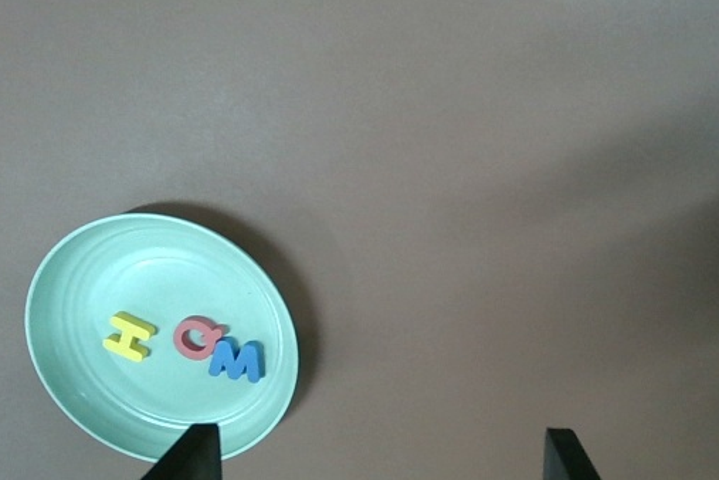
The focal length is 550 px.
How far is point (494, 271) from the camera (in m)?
0.392
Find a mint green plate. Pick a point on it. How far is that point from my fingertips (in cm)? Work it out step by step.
Where the fingertips would meet: at (384, 455), depth ≈ 16.4 cm
Mint green plate: at (160, 269), depth ≈ 39.7 cm
Forward = object depth - fingertip depth = 39.7 - 16.4 = 23.3 cm
Right of the fingertips ≈ -17.7 cm
Down from the fingertips ≈ -4.7 cm
Straight-line distance = √(forward² + right² + down²) = √(23.3² + (-17.7)² + (-4.7)²) = 29.6 cm
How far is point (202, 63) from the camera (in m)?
0.359
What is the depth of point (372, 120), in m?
0.365
